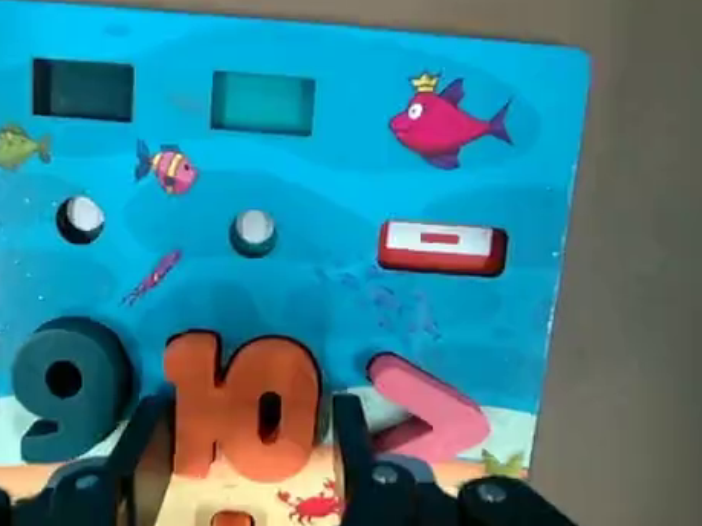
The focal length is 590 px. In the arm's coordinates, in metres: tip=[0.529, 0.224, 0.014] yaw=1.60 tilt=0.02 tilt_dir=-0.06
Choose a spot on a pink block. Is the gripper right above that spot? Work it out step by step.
Pink block: pixel (447, 424)
Spot straight below the gripper: (255, 419)
Error right in the picture ~ 0.051 m
Error up in the picture ~ -0.002 m
Picture right, in the arm's axes = (cos(yaw), sin(yaw)) = (cos(1.60), sin(1.60)) = (-0.029, 1.000)
Picture up, in the arm's axes = (-sin(yaw), cos(yaw)) = (-1.000, -0.029)
Move = error right * picture right + error up * picture up = 0.051 * (-0.029, 1.000) + (-0.002) * (-1.000, -0.029) = (0.001, 0.051) m
New position = tip + move = (0.529, 0.224) + (0.001, 0.051) = (0.530, 0.275) m
Length of the move = sqrt(0.001**2 + 0.051**2) = 0.051 m
Lined up (within 0.02 m)? 0.051 >= 0.02, so no
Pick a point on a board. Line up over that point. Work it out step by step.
Board: pixel (74, 210)
Spot straight below the gripper: (255, 419)
Error right in the picture ~ -0.047 m
Error up in the picture ~ 0.055 m
Picture right, in the arm's axes = (cos(yaw), sin(yaw)) = (cos(1.60), sin(1.60)) = (-0.029, 1.000)
Picture up, in the arm's axes = (-sin(yaw), cos(yaw)) = (-1.000, -0.029)
Move = error right * picture right + error up * picture up = -0.047 * (-0.029, 1.000) + 0.055 * (-1.000, -0.029) = (-0.054, -0.049) m
New position = tip + move = (0.529, 0.224) + (-0.054, -0.049) = (0.475, 0.175) m
Length of the move = sqrt((-0.054)**2 + (-0.049)**2) = 0.073 m
Lined up already (within 0.02 m)? 0.073 >= 0.02, so no
